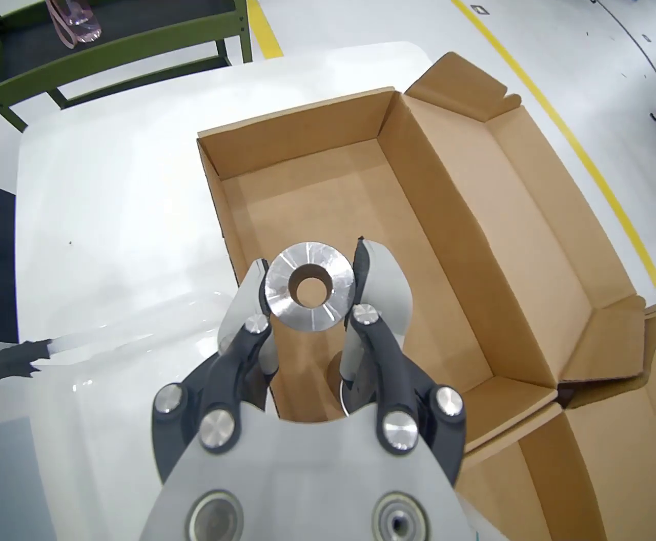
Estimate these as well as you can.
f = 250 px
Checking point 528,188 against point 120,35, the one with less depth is point 528,188.
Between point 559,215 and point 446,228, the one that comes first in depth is point 446,228.
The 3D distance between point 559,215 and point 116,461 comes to 57.2 cm.
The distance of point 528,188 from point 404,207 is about 20.4 cm.
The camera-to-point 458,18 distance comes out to 140.9 cm.
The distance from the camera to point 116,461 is 20.1 cm.
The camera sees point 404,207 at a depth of 28.5 cm.
